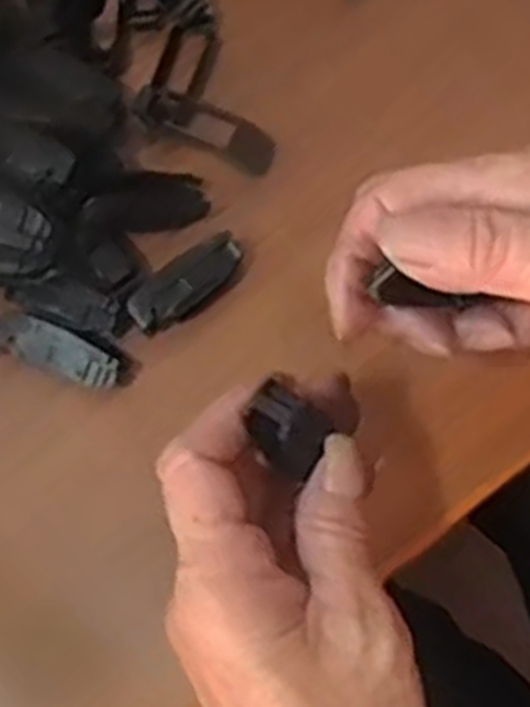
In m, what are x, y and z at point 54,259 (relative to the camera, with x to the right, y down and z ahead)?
(-0.076, -0.034, 0.384)

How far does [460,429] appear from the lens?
389 mm

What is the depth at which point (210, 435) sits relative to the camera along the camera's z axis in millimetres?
286

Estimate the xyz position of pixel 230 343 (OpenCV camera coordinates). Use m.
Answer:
(-0.013, -0.004, 0.406)

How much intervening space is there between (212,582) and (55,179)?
190 mm

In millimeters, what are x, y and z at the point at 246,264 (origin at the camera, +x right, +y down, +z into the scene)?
(-7, -35, 416)

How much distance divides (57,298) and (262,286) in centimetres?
7.9

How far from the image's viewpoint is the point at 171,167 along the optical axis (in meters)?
0.416

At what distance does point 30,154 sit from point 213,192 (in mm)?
71

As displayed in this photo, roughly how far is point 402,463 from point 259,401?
117mm

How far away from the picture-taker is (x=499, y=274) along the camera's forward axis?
0.887 feet

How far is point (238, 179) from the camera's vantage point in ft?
1.385

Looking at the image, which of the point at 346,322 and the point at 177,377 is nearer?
the point at 346,322

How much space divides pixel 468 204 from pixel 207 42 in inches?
8.12

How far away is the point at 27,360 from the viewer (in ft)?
1.302

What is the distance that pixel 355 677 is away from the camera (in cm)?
26.3

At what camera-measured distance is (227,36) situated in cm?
45.3

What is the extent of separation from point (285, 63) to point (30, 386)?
0.172 metres

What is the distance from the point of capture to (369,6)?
45.3 centimetres

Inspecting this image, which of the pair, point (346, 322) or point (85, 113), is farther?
point (85, 113)
